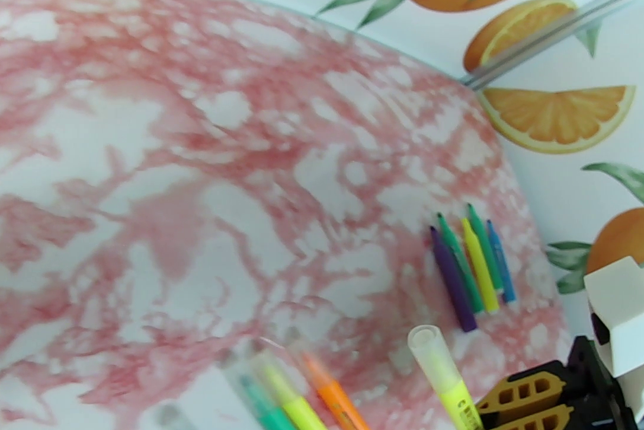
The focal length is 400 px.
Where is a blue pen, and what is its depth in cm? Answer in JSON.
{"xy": [509, 295], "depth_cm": 48.5}
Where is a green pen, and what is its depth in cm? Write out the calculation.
Position in the image: (448, 236)
Edge pixels: (439, 213), (481, 311)
Size in the image = √((481 - 439)² + (311 - 213)²) = 107 px
Physical size ≈ 11.7 cm
Depth = focal length × physical size / size in the image = 400 × 11.7 / 107 = 43.7 cm
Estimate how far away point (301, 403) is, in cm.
24.1
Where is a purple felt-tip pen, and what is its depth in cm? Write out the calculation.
Position in the image: (446, 261)
Edge pixels: (433, 226), (472, 329)
Size in the image = √((472 - 433)² + (329 - 226)²) = 110 px
Physical size ≈ 11.5 cm
Depth = focal length × physical size / size in the image = 400 × 11.5 / 110 = 41.8 cm
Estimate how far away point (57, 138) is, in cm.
19.3
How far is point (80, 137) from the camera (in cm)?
20.4
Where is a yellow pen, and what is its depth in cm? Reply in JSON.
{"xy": [269, 373], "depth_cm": 24.3}
